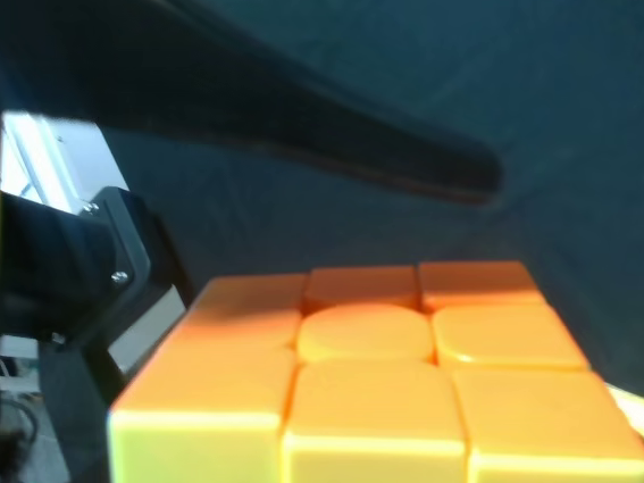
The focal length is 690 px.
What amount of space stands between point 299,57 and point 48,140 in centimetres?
50.1

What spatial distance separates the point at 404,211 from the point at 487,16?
125 mm

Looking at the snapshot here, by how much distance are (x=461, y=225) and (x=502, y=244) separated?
0.085 ft

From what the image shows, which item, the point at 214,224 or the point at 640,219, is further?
the point at 214,224

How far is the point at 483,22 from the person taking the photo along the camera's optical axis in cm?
40.8

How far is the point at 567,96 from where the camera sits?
1.229 feet

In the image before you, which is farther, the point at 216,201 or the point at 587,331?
the point at 216,201

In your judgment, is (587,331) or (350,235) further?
(350,235)

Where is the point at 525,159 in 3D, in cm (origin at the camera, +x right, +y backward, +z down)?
(11.2, -38.0, -4.5)

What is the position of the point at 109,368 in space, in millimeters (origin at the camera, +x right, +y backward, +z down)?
(-136, -450, 81)

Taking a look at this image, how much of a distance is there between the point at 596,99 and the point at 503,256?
0.096m

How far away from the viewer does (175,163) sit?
0.497 meters

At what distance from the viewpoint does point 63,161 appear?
874 millimetres

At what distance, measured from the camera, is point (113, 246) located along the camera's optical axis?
453 millimetres

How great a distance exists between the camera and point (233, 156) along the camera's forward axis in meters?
0.472

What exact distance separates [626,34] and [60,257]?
34.4cm

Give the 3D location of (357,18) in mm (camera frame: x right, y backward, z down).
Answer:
(23, -455, -146)

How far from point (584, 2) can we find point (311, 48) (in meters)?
0.175

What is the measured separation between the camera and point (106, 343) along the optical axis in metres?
0.454

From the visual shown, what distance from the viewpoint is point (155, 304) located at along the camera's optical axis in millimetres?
461

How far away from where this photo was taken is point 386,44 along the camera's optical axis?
438 millimetres
